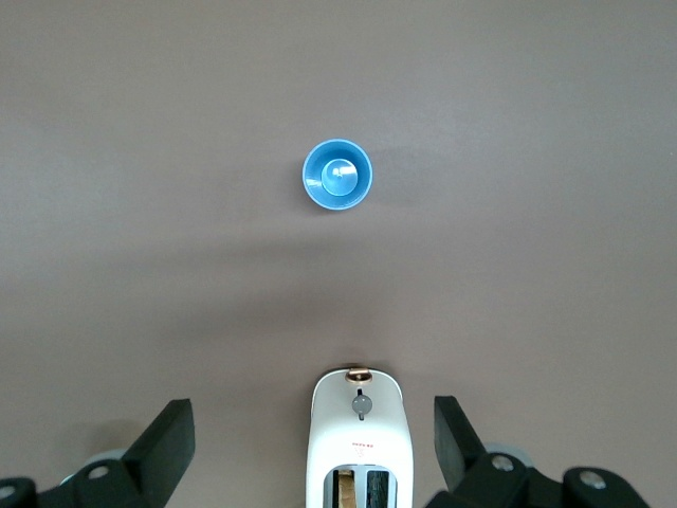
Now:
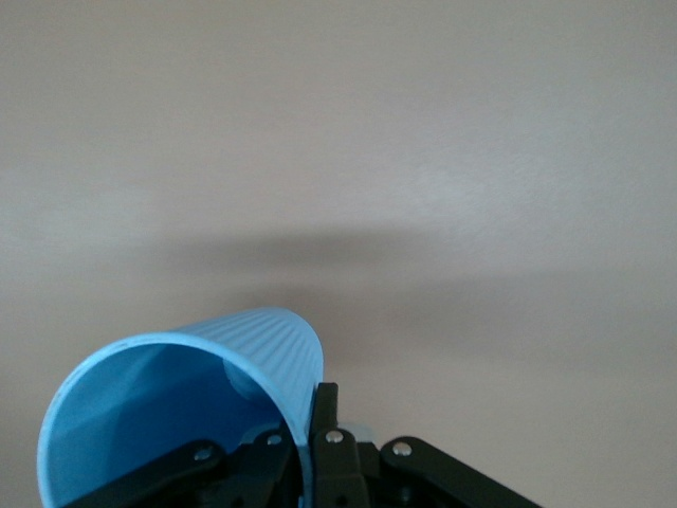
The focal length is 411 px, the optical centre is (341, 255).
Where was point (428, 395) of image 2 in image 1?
[378, 226]
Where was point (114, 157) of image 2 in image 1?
[187, 95]
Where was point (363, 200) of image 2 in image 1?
[337, 116]
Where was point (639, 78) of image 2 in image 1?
[480, 45]
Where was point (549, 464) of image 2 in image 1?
[444, 260]
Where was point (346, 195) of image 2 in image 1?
[327, 114]
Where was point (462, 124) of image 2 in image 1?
[390, 71]
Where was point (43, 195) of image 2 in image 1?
[142, 120]
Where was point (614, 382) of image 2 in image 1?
[475, 212]
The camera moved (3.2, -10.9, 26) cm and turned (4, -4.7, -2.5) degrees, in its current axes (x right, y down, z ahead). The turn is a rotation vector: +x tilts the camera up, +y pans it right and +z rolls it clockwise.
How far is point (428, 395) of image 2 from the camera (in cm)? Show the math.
Same point in image 1: (378, 226)
Lens distortion: small
Corrected for the turn = (378, 226) rotated by (-4, 4.7, 2.5) degrees = (413, 257)
Shift in y = 257 − 395 = -138 px
Pixels from centre = 257 − 255 = 2 px
Depth = (focal length × move down − pixels from centre × move ahead) / shift = (411 × (-10.9) − 2 × 26) / (-138) = (-4479.9 − 52) / (-138) = -4531.9 / (-138) = 32.8 cm
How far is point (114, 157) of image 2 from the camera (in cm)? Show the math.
Same point in image 1: (187, 95)
Lens distortion: small
Corrected for the turn = (187, 95) rotated by (-4, 4.7, 2.5) degrees = (234, 125)
Shift in x = 234 − 114 = 120 px
Pixels from centre = 234 − 341 = -107 px
Depth = (focal length × move right − pixels from centre × move ahead) / shift = (411 × 3.2 − (-107) × 26) / 120 = (1315.2 − (-2782)) / 120 = 4097.2 / 120 = 34.1 cm
